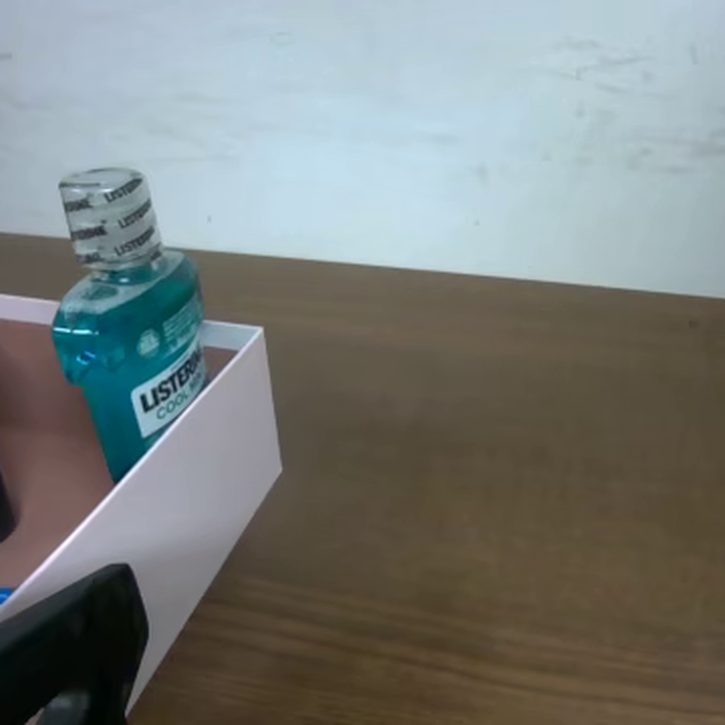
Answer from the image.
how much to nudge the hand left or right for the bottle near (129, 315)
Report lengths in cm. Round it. Left 13 cm.
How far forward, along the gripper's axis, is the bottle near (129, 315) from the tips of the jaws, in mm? 169 mm.
